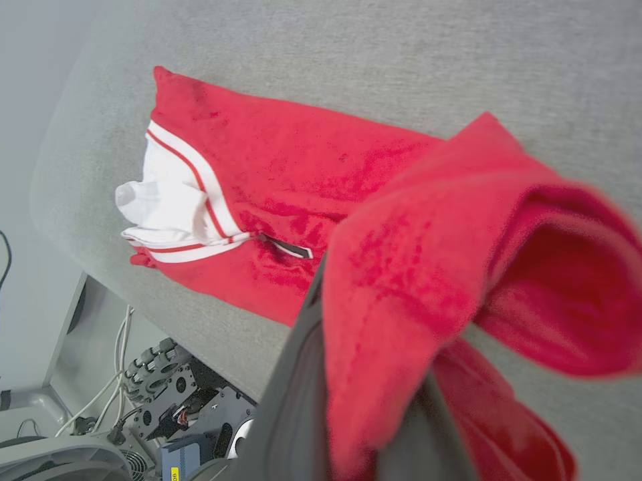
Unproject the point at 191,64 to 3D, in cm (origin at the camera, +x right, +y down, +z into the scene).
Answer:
(-13.3, -18.1, 34.1)

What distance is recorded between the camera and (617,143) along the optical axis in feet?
0.459

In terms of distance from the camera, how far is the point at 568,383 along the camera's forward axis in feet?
0.458

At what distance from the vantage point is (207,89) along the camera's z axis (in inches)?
11.51

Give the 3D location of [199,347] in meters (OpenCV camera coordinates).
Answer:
(-0.100, 0.087, 0.277)

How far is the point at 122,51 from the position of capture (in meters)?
0.453

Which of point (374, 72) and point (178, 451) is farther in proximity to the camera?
point (178, 451)

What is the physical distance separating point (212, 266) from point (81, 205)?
0.283m

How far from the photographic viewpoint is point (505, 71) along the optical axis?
0.171 meters

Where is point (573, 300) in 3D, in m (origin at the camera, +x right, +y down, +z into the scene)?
(0.110, 0.027, 0.134)

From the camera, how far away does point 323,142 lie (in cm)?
21.9

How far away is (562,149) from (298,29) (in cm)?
22.0

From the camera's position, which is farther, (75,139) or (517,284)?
(75,139)

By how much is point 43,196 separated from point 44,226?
0.170ft

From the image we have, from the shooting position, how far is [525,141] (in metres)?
0.161

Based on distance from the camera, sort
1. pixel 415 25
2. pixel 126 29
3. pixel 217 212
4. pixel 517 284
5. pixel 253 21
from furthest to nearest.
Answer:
1. pixel 126 29
2. pixel 253 21
3. pixel 217 212
4. pixel 415 25
5. pixel 517 284

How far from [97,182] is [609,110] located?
48.3 cm

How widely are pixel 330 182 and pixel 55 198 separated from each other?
46.7 centimetres

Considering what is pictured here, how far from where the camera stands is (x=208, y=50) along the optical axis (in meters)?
0.331

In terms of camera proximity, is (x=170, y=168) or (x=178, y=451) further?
(x=178, y=451)

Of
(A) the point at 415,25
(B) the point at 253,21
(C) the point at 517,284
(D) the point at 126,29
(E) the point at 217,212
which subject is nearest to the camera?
(C) the point at 517,284

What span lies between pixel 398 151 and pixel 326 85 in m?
0.086

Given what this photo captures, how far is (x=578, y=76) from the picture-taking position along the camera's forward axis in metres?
0.152
